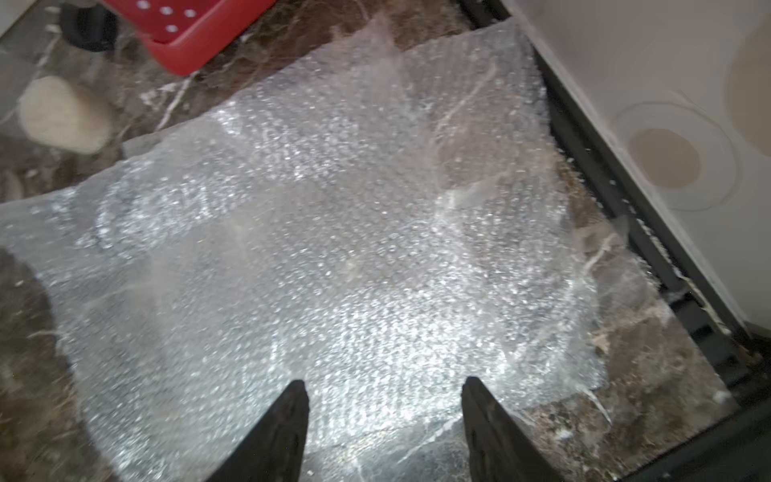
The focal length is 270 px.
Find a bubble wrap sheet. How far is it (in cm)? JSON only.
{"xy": [333, 238], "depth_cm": 25.0}
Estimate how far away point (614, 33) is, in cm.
21.0
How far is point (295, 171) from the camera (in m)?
0.251
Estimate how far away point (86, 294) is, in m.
0.292
